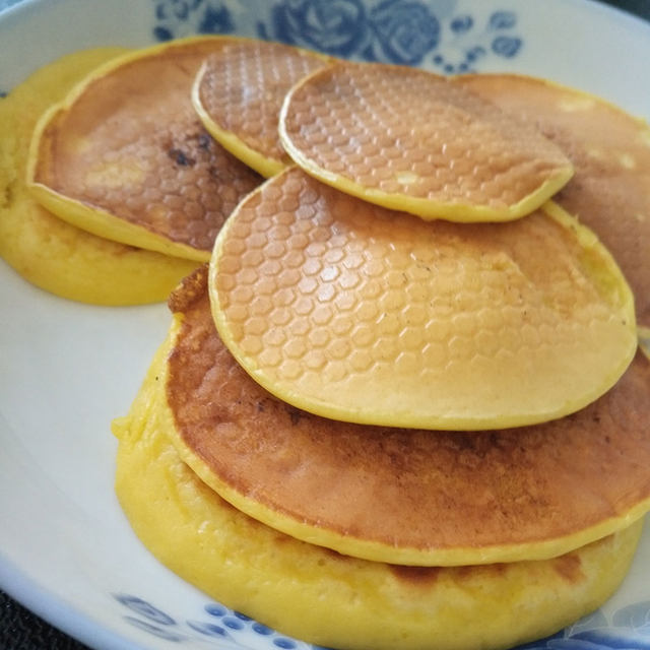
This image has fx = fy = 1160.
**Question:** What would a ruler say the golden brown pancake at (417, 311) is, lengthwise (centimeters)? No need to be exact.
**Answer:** A ruler laid along the golden brown pancake at (417, 311) would read about 9 cm.

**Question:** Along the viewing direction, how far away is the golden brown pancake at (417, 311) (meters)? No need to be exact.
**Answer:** The golden brown pancake at (417, 311) is at a depth of 0.23 m.

